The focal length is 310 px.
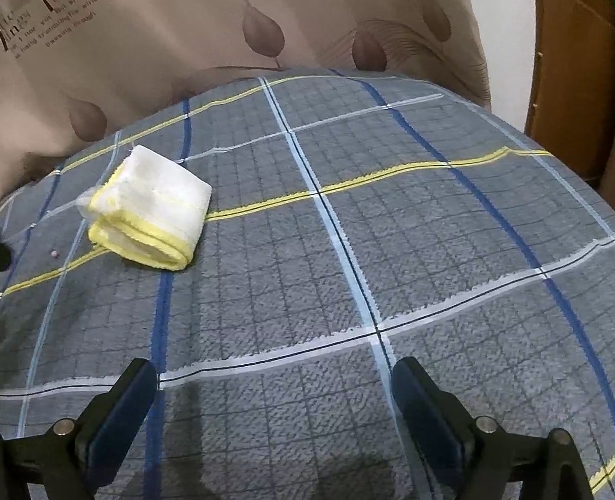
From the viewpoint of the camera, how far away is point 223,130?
0.302 meters

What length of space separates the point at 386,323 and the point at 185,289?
106 millimetres

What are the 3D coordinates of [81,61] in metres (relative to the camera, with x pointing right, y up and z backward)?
(-0.274, 0.251, -0.259)

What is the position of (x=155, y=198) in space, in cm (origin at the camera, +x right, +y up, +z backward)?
(-9.0, 3.3, -16.7)

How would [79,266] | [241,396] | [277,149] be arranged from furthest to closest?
[277,149] > [79,266] > [241,396]

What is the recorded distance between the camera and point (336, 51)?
1.286ft

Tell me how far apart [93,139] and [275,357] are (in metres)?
0.420

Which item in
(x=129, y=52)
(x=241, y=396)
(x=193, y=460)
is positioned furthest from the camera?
(x=129, y=52)

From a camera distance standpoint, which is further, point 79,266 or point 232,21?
point 232,21

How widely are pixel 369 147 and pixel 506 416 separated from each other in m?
0.207

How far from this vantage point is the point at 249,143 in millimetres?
274

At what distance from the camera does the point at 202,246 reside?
7.14 inches

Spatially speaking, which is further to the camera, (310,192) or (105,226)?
(310,192)

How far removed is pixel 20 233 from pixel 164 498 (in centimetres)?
35.9

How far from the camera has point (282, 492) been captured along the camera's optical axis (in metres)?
0.083

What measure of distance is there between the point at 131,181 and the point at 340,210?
128 millimetres

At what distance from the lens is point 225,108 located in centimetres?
32.8

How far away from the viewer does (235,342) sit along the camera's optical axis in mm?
133

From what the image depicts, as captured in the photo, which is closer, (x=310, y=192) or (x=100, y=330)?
(x=100, y=330)

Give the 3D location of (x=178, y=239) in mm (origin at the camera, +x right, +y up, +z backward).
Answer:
(-73, 7, -165)

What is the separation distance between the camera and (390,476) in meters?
0.083

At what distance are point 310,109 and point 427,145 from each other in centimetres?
12.8

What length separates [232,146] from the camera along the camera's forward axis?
0.902ft
